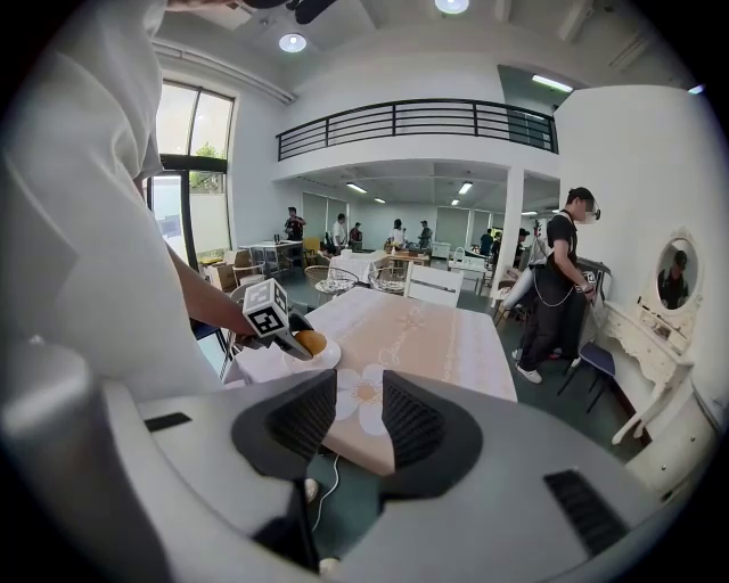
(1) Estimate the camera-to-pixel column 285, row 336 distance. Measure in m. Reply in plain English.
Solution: That's 0.33 meters.
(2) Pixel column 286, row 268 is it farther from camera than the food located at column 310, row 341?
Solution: yes
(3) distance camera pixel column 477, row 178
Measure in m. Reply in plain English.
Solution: Somewhere near 3.28 meters.
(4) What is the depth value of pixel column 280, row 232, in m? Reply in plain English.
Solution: Close to 4.59 meters.
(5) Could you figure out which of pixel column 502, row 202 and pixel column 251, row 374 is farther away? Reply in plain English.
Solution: That would be pixel column 502, row 202.
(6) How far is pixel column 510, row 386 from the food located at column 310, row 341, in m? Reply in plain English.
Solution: My estimate is 0.53 meters.
